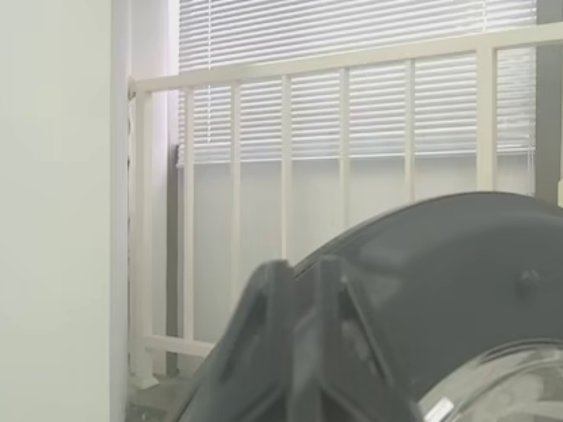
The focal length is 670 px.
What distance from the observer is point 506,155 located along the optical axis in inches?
50.90

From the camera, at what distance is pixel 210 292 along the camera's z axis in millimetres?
1710

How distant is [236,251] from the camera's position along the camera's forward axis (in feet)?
5.425

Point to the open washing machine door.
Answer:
(527,266)

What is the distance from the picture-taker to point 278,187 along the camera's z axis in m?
1.573

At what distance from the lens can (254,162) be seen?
1.610 meters
